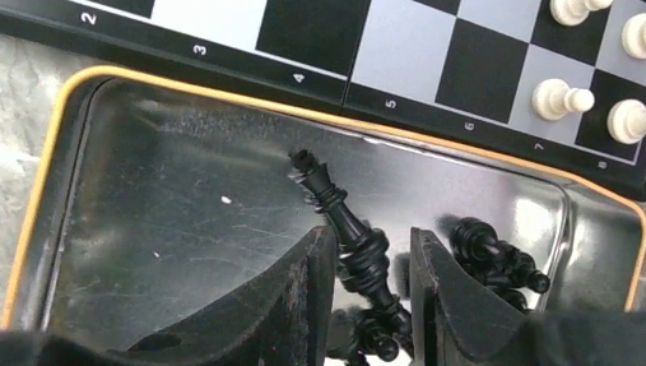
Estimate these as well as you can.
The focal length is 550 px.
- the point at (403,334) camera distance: 0.209 meters.
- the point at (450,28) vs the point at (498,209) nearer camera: The point at (450,28).
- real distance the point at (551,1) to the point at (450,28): 0.042 meters.
